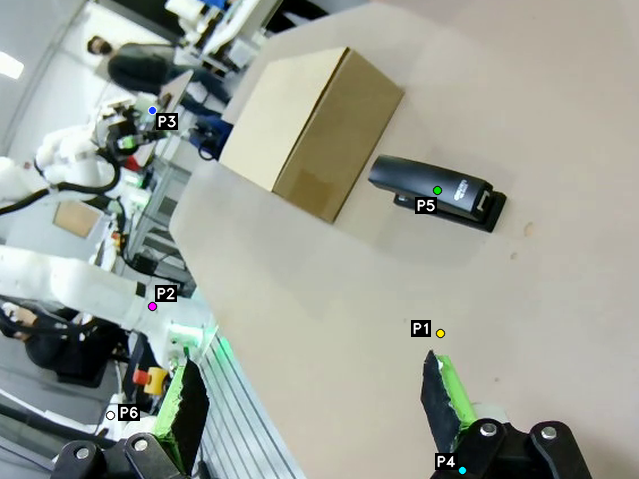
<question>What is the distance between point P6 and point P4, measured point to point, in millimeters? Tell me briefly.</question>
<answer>Somewhere around 1191mm.</answer>
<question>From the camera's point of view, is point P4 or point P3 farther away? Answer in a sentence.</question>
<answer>Point P3 is farther.</answer>
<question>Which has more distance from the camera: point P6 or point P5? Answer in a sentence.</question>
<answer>That would be point P6.</answer>
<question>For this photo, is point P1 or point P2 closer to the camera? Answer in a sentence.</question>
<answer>Point P1 is in front.</answer>
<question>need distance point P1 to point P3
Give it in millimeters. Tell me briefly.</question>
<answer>Approximately 2299mm.</answer>
